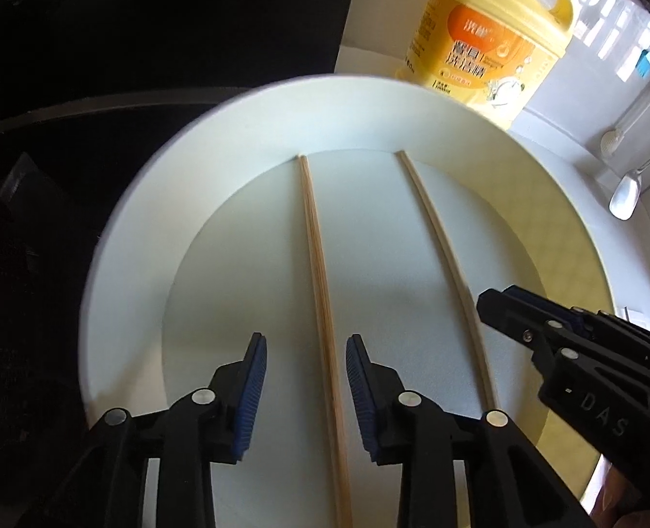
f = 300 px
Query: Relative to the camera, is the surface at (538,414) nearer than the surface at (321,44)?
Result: yes
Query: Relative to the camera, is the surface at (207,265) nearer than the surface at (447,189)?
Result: yes
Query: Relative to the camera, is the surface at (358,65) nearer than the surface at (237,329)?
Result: no
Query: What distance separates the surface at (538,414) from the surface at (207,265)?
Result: ~23.8 cm
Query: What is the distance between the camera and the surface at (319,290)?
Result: I'd say 15.4 cm.
